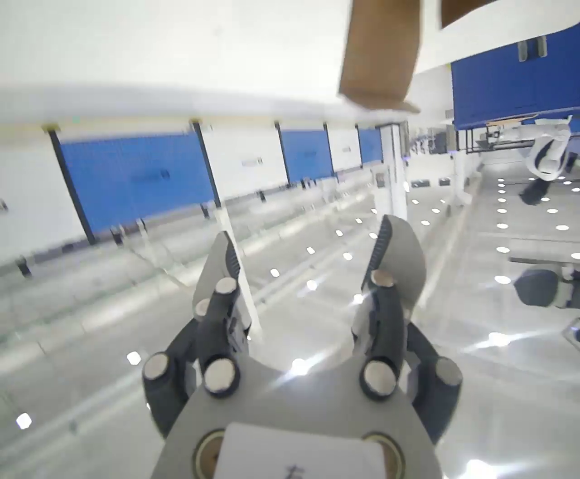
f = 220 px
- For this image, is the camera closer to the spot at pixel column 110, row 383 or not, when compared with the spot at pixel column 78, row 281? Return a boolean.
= true
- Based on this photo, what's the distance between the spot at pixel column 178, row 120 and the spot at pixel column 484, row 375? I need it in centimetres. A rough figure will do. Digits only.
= 579
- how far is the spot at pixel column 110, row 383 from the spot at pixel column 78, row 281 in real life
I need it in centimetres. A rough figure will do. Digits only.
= 212
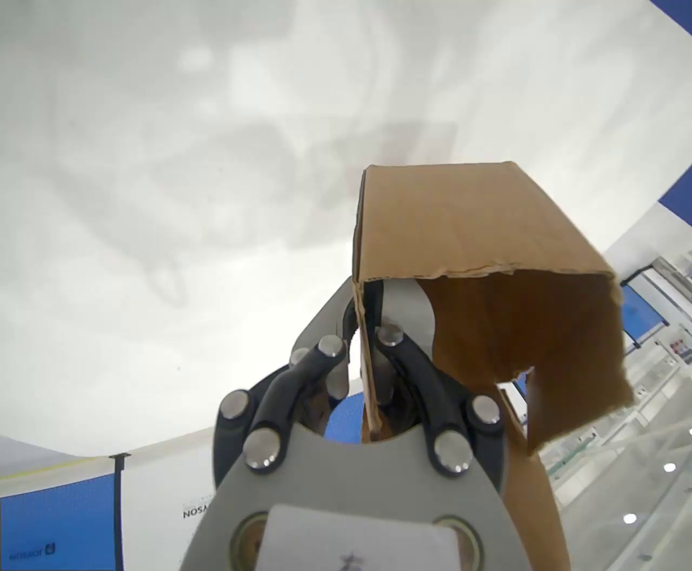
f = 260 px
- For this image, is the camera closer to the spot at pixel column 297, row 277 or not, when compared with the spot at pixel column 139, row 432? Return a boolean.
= true
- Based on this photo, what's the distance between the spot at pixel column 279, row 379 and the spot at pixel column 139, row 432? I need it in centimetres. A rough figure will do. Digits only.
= 48
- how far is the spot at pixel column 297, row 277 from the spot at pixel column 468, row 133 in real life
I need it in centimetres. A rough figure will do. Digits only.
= 17
